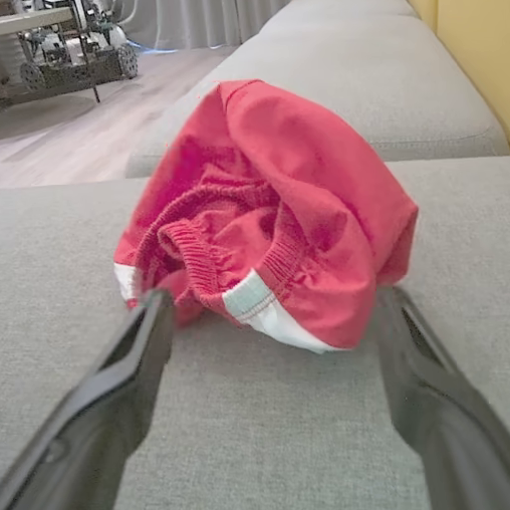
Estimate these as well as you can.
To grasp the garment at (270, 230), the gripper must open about 0.115 m.
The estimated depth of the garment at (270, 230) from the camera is 0.270 m.
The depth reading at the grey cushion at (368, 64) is 0.894 m.
